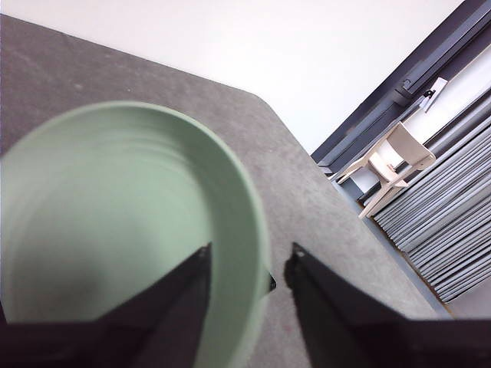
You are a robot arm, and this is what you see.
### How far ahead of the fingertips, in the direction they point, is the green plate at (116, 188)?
~0.114 metres

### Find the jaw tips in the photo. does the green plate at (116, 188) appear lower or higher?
higher

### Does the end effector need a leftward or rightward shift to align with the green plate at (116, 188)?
left

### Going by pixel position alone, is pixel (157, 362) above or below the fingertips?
below

